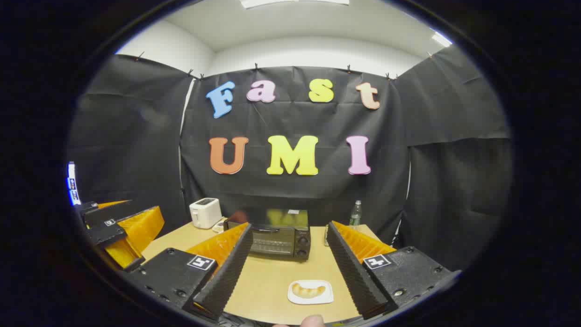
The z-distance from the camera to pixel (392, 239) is 914 millimeters.
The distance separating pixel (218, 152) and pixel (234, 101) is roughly 483 millimeters.
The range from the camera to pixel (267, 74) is 1097 millimeters.
